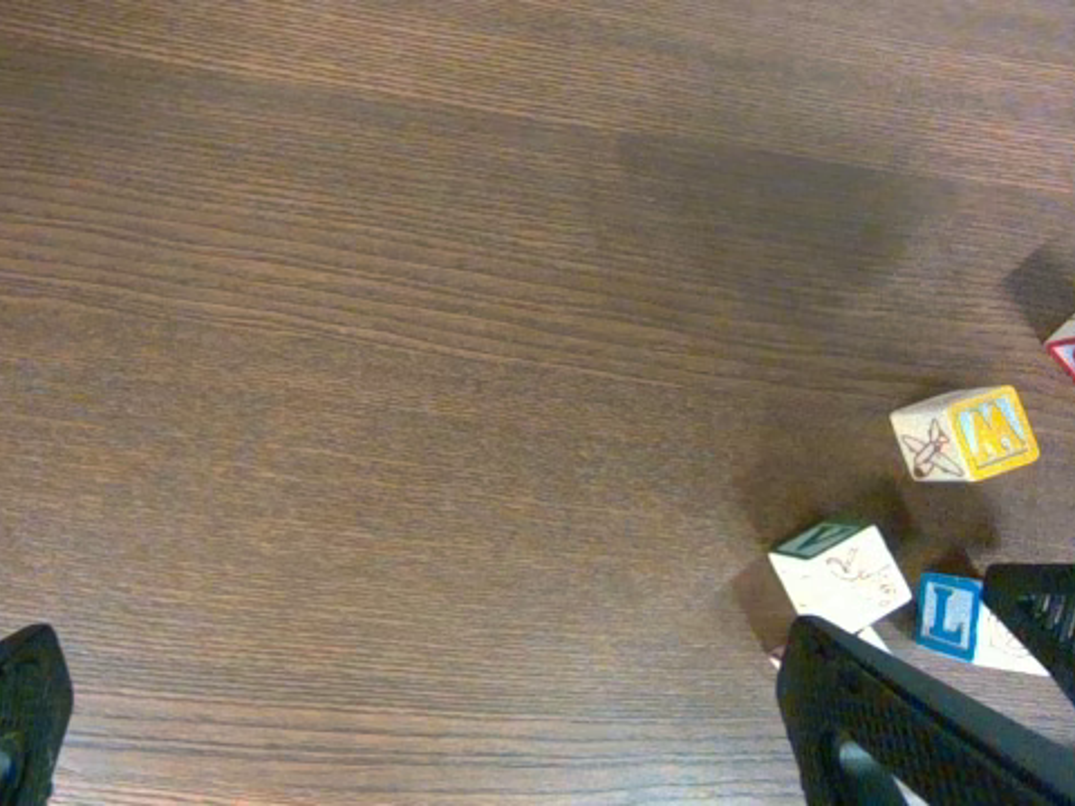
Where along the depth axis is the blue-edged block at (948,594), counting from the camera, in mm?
276mm.
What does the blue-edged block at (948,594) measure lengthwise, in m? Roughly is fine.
It measures roughly 0.03m.
